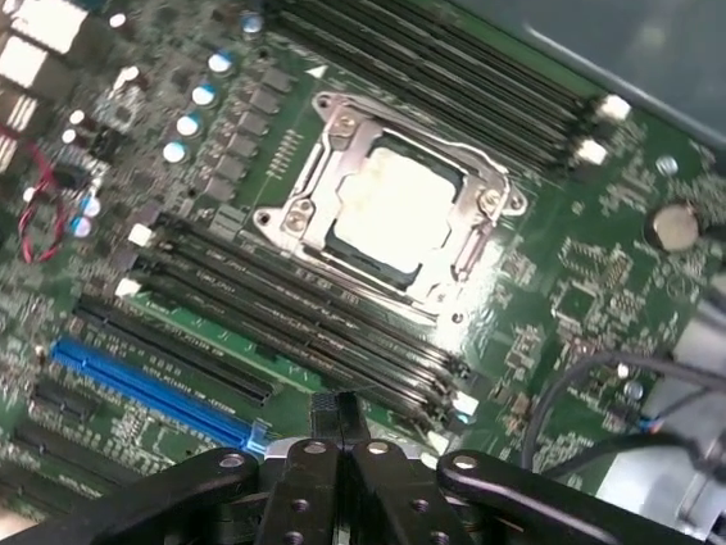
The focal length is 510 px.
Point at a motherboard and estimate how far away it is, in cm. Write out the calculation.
Location: (259, 116)
Opposite edges: (1, 243), (717, 243)
Span in pixels = 717 - 1 = 716 px
Real span ≈ 31.5 cm
Distance = focal length * real span / span in pixels = 510 * 31.5 / 716 = 22.4 cm
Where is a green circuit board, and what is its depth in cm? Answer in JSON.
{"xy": [567, 282], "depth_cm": 22.1}
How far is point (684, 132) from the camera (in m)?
0.220
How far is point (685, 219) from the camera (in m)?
0.217
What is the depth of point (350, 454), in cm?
11.0
